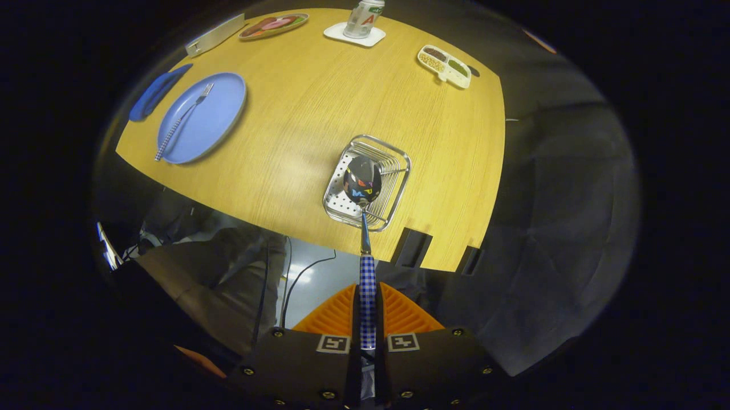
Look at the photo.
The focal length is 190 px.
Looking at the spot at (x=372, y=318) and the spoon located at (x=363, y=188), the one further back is the spoon located at (x=363, y=188).
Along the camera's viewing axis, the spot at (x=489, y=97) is 12.9 inches out.
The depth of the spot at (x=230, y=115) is 7.9 inches.
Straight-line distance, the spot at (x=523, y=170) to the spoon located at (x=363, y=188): 24.2 inches.
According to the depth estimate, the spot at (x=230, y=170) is 9.3 inches from the camera.
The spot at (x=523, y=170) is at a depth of 18.2 inches.
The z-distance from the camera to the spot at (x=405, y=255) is 12.5 inches.
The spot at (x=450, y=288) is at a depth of 25.8 inches.
